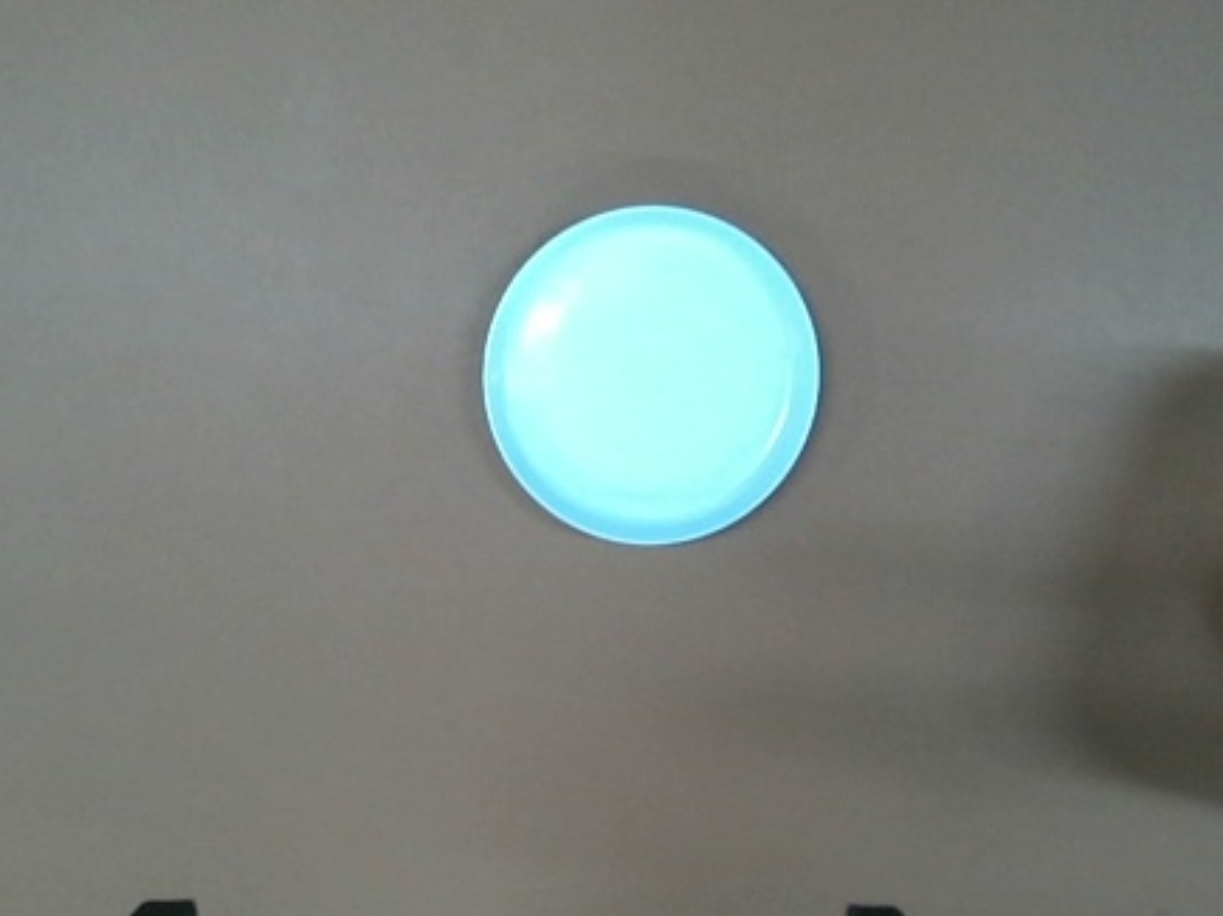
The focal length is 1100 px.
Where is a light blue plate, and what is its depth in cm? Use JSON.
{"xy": [652, 345], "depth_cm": 60.9}
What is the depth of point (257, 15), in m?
0.60
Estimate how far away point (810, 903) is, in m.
0.66
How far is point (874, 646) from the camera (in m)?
0.64
